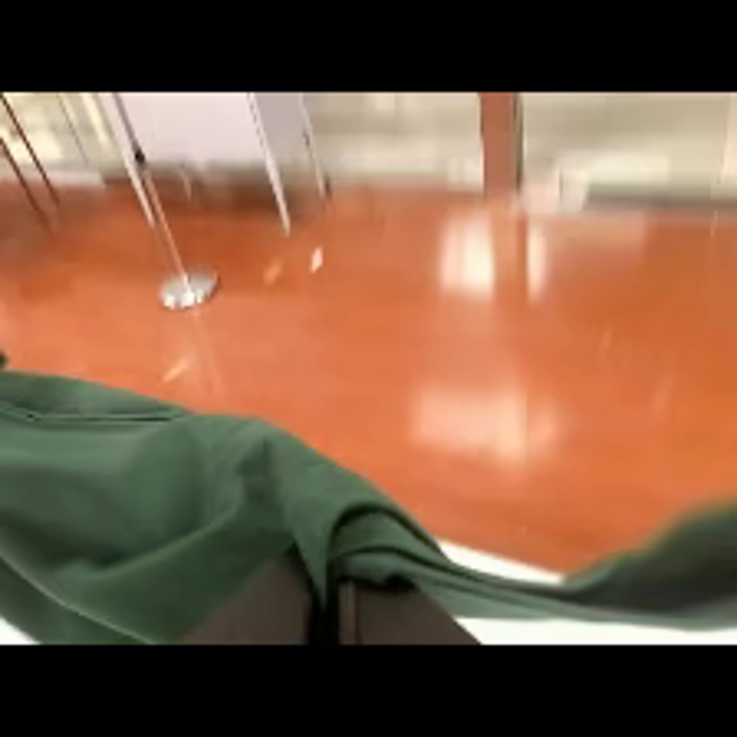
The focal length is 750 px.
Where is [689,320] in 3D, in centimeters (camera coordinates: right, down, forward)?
(50.6, -12.2, 103.6)

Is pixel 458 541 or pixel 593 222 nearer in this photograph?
pixel 458 541

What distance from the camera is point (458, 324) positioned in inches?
44.93

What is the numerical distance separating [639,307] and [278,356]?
535 mm

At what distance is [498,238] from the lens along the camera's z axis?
1.286m

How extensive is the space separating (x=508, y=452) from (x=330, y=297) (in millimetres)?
463

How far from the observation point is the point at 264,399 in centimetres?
110.5

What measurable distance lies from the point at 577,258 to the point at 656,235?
12.8 cm

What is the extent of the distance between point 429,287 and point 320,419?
1.077 ft

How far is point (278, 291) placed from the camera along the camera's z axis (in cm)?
131.9

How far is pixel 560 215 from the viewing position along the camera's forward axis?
129.7 cm

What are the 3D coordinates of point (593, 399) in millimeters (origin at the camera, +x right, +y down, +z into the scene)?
(352, -12, 969)

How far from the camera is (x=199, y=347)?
1242mm

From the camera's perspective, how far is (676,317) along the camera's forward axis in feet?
3.441

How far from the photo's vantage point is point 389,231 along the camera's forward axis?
138.1cm

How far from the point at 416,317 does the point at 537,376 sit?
234 millimetres

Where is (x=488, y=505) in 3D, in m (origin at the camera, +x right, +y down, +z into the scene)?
(0.197, 0.112, 0.882)

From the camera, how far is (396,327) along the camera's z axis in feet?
3.836

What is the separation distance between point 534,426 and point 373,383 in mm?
240

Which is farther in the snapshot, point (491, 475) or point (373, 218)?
point (373, 218)

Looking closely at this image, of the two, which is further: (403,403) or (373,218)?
(373,218)
